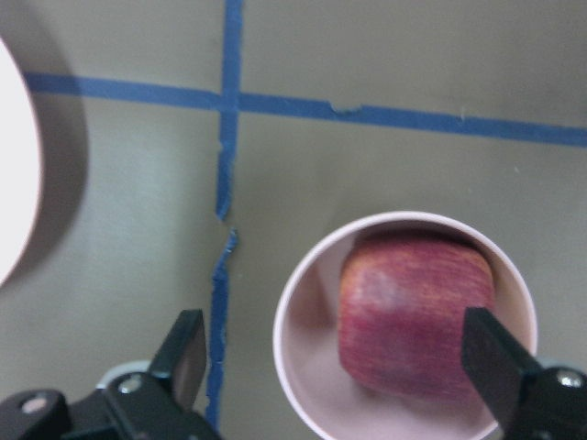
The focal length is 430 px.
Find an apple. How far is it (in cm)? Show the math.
Pixel: (408, 283)
Endpoints: (404, 395), (424, 233)
Span in pixels = √((424 - 404)² + (395 - 233)²) = 163 px
Actual span ≈ 7.1 cm
Depth = focal length × actual span / span in pixels = 430 × 7.1 / 163 = 18.7 cm
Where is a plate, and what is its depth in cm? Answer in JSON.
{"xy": [21, 158], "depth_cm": 21.1}
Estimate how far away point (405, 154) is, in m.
0.232
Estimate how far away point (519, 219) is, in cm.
23.9
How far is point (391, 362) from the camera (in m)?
0.179
